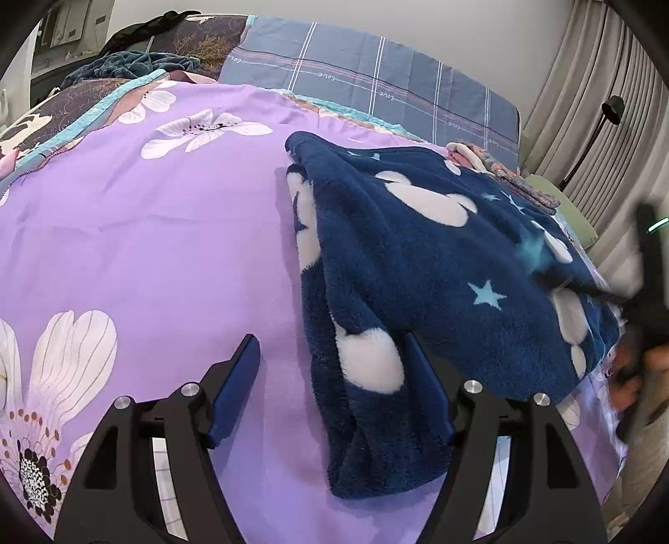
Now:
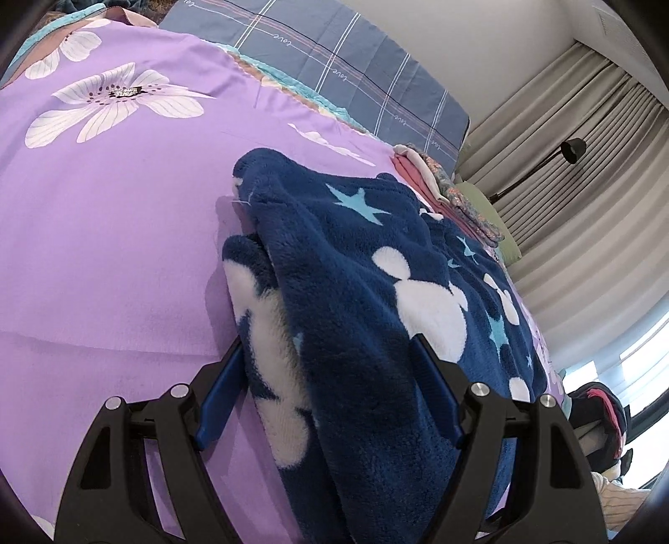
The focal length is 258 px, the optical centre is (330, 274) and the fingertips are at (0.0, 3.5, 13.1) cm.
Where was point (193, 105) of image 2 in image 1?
[265, 128]
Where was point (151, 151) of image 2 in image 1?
[242, 151]
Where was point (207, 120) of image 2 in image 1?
[276, 135]
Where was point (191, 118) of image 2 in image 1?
[265, 134]
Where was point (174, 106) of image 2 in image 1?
[251, 130]
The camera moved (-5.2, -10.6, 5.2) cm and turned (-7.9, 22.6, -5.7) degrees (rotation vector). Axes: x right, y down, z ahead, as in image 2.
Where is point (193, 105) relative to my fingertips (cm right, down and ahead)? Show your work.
Same point in image 1: (265, 128)
Lens distortion: too large to triangulate
Depth by eye ≈ 19.6 cm
Right of the camera ≈ -14.2 cm
Down from the camera ≈ -17.5 cm
From the fingertips = (right, down, depth) - fingertips = (-14.2, -17.5, 19.6) - (0.0, 3.5, 13.1) = (-14.2, -21.0, 6.5) cm
Between the fingers? no
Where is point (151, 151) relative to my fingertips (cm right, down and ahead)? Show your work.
Same point in image 1: (242, 151)
Lens distortion: noticeable, but triangulation still works here
Without the rotation = (242, 151) rotated by (7.9, -22.6, 5.7) degrees = (106, 44)
Disparity in y = 44 - 151 = -107 px
Pixels from centre = 44 - 274 = -230 px
Depth = (focal length * move down - pixels from centre * move ahead) / disparity = (258 * (-10.6) - (-230) * 5.2) / (-107) = (-2734.8 - (-1196)) / (-107) = -1538.8 / (-107) = 14.4 cm
Right of the camera ≈ -13.6 cm
Down from the camera ≈ -9.4 cm
From the fingertips = (right, down, depth) - fingertips = (-13.6, -9.4, 14.4) - (0.0, 3.5, 13.1) = (-13.6, -12.9, 1.3) cm
Between the fingers? no
